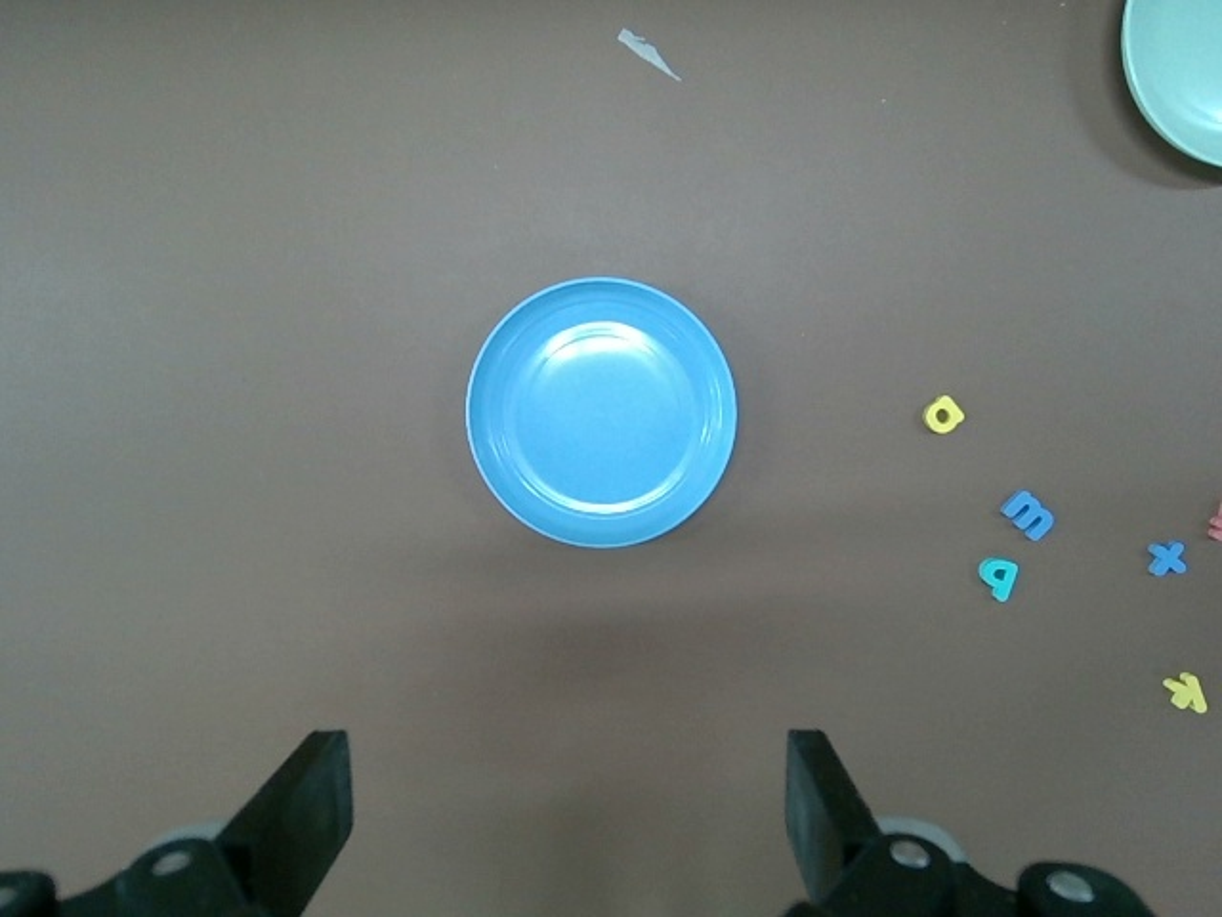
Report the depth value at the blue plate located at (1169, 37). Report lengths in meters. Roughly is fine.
About 0.51 m.
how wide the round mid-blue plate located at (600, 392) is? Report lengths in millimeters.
Best guess: 197 mm.
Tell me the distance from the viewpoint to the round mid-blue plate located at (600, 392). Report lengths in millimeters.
The camera is 557 mm from the round mid-blue plate located at (600, 392).
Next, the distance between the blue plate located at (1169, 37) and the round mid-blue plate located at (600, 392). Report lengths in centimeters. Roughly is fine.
Close to 47 cm.
